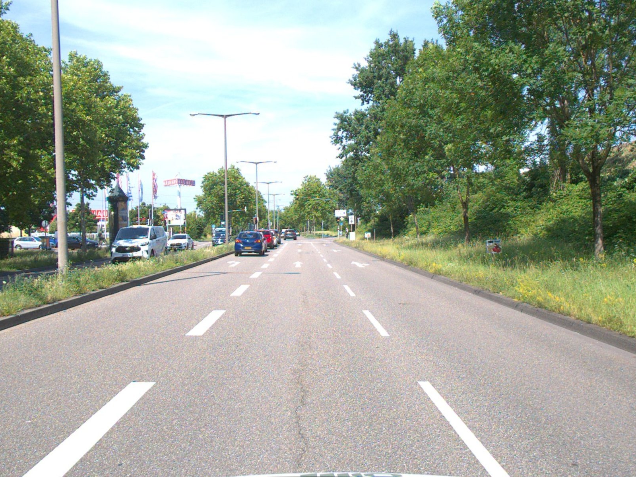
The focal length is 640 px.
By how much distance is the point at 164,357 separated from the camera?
7.96m

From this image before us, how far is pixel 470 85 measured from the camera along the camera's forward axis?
17319mm

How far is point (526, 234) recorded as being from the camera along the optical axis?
32863 millimetres

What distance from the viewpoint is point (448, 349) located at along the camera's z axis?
857cm

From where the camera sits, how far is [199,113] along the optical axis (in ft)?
160

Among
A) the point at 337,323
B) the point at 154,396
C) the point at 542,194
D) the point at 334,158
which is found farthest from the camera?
the point at 334,158

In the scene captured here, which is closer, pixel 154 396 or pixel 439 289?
pixel 154 396

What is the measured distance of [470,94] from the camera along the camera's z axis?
19711 mm

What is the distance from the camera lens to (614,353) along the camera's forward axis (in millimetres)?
8310

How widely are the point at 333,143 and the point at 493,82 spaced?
53.2 meters

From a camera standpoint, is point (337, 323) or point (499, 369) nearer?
point (499, 369)

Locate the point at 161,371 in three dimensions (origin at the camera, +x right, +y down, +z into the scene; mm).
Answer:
(-1744, 1404, 7139)

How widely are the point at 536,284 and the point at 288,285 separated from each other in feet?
24.9

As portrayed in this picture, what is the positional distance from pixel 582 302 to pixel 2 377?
29.1 ft

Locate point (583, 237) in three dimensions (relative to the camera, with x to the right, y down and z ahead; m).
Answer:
(9.71, -0.03, 23.47)

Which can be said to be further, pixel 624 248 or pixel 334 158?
pixel 334 158

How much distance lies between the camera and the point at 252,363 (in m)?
7.52

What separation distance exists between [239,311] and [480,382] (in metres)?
6.65

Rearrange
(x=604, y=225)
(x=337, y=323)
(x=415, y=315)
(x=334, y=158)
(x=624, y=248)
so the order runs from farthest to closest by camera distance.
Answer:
(x=334, y=158), (x=604, y=225), (x=624, y=248), (x=415, y=315), (x=337, y=323)

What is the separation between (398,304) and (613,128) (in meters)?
7.39

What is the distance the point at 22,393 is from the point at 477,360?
5.09m

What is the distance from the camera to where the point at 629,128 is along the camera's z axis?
17.5m

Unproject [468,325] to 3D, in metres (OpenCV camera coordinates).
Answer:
(2.52, 1.39, 10.71)
